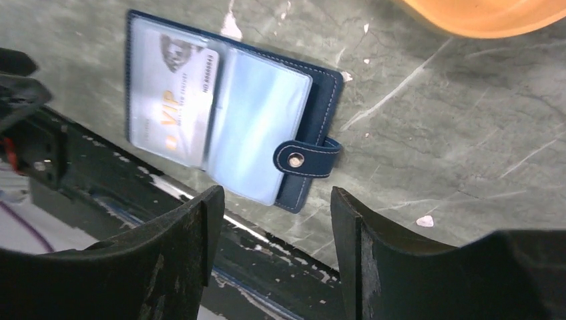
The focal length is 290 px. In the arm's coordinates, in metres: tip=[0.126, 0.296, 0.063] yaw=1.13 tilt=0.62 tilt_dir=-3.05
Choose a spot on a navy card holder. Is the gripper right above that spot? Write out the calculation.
Navy card holder: at (305, 155)
Going straight down, the gripper lands at: (300, 167)
Offset right in the image ≈ 0.002 m
Offset up in the image ≈ 0.009 m
Image right, in the arm's axes = (cos(yaw), sin(yaw)) = (cos(1.13), sin(1.13)) = (0.427, 0.904)
Image up, in the arm's axes = (-sin(yaw), cos(yaw)) = (-0.904, 0.427)
Move = offset right × image right + offset up × image up = 0.002 × (0.427, 0.904) + 0.009 × (-0.904, 0.427) = (-0.007, 0.006) m
Target = tip + move = (0.126, 0.296) + (-0.007, 0.006) = (0.119, 0.302) m
Length of the move = √((-0.007)² + 0.006²) = 0.009 m
Lined up (within 0.02 m)? 0.009 < 0.02, so yes
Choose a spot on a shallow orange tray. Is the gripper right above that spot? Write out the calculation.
Shallow orange tray: at (484, 19)
Going straight down, the gripper lands at: (300, 167)
Offset right in the image ≈ 0.087 m
Offset up in the image ≈ 0.084 m
Image right, in the arm's axes = (cos(yaw), sin(yaw)) = (cos(1.13), sin(1.13)) = (0.427, 0.904)
Image up, in the arm's axes = (-sin(yaw), cos(yaw)) = (-0.904, 0.427)
Move = offset right × image right + offset up × image up = 0.087 × (0.427, 0.904) + 0.084 × (-0.904, 0.427) = (-0.039, 0.115) m
Target = tip + move = (0.126, 0.296) + (-0.039, 0.115) = (0.087, 0.411) m
Length of the move = √((-0.039)² + 0.115²) = 0.121 m
Lined up (within 0.02 m)? 0.121 ≥ 0.02, so no
